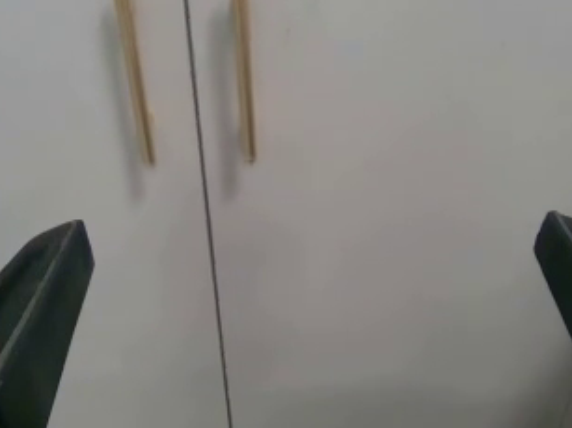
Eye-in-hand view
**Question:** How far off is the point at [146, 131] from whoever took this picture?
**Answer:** 18.3 in

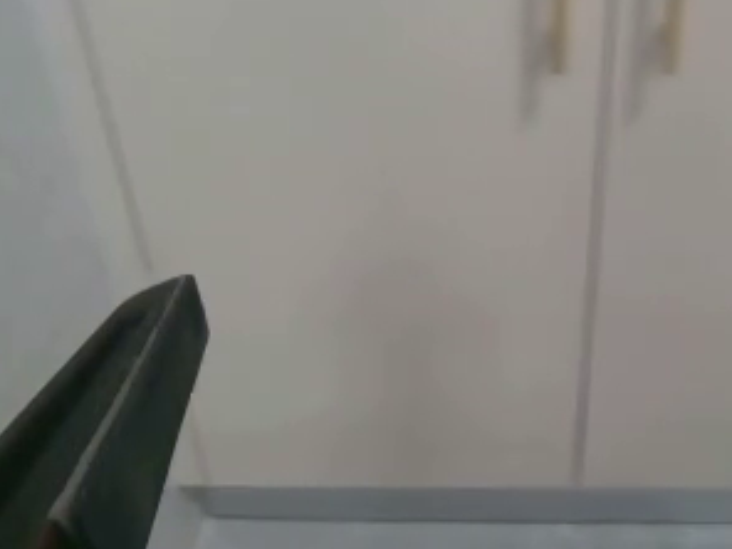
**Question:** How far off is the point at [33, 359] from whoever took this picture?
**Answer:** 25.1 in

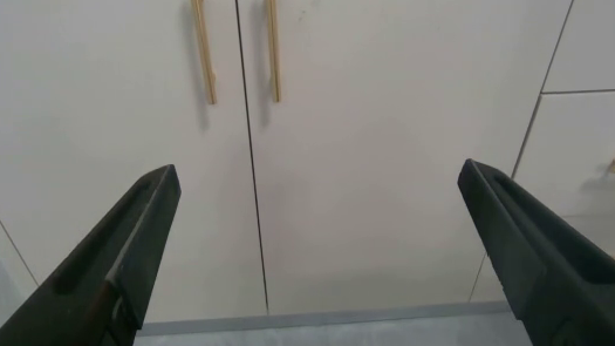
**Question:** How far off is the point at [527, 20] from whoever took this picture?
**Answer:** 19.3 in

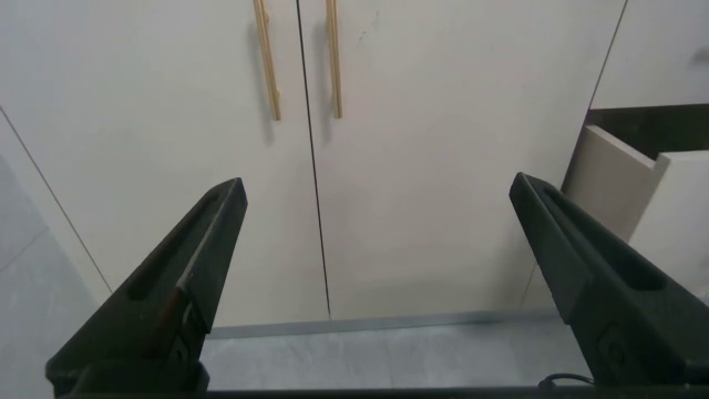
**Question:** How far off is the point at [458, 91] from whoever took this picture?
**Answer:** 19.2 in

